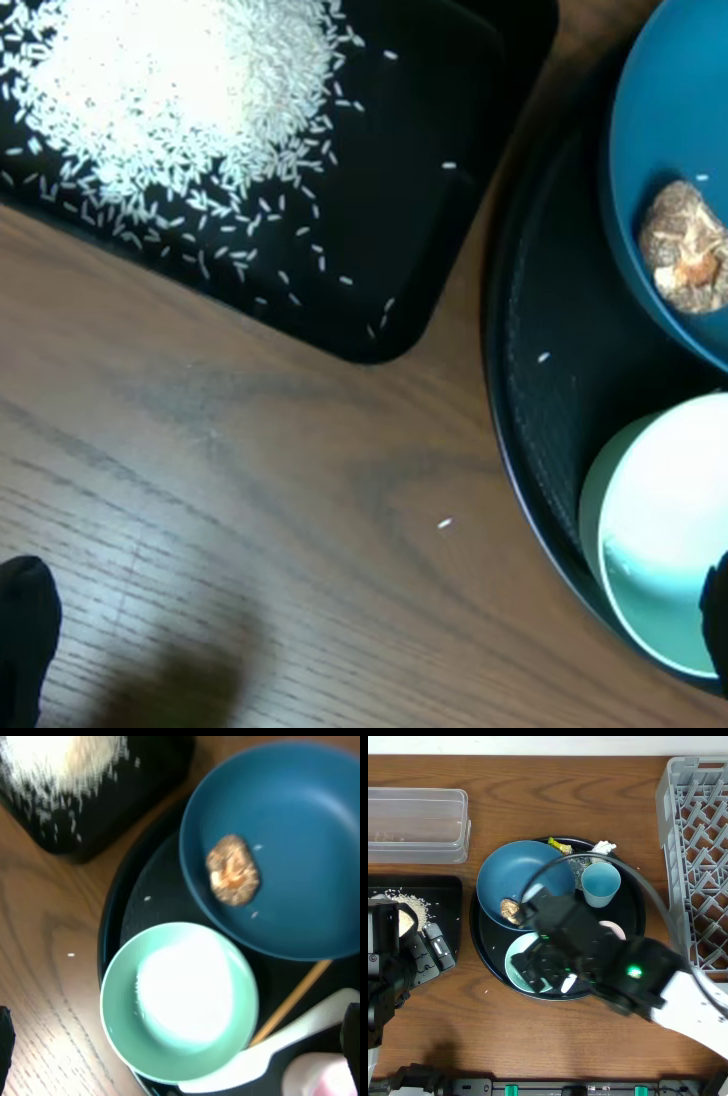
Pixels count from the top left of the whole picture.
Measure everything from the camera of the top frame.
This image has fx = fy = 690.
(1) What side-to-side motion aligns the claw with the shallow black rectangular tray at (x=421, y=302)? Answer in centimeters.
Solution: right: 1.7 cm
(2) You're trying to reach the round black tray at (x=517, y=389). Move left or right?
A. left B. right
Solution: B.
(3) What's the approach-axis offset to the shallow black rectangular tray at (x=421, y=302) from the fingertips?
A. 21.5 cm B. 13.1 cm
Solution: A.
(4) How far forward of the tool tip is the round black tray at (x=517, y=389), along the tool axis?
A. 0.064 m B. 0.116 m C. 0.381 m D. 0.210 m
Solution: D.
